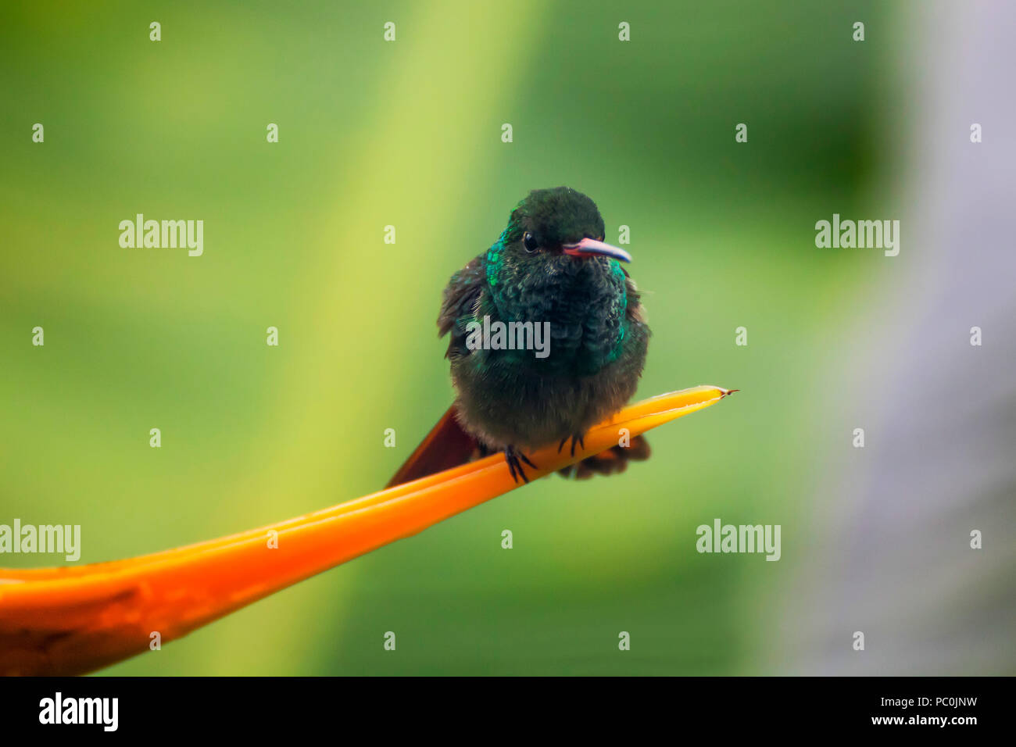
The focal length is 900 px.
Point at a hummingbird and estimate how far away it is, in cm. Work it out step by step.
Pixel: (569, 355)
Edges: (512, 476), (588, 197)
Apparent size = √((588 − 512)² + (476 − 197)²) = 289 px
Real size ≈ 5.7 cm
Distance from the camera = focal length × real size ÷ apparent size = 900 × 5.7 ÷ 289 = 17.8 cm
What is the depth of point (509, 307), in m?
0.174
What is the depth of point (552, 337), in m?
0.171
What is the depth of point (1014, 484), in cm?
20.6
